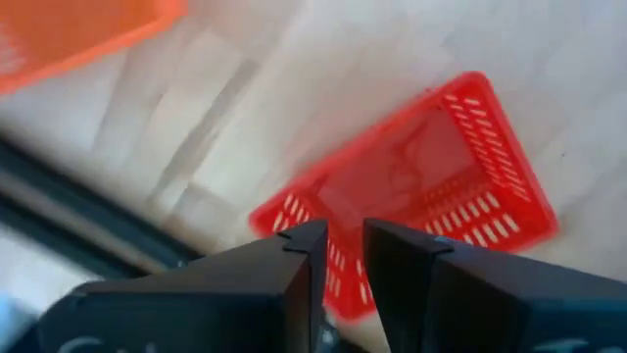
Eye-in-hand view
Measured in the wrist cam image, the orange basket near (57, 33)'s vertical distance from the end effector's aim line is 0.07 metres up.
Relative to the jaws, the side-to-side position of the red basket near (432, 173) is 0.07 metres right.
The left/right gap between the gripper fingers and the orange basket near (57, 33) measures 0.17 metres left.
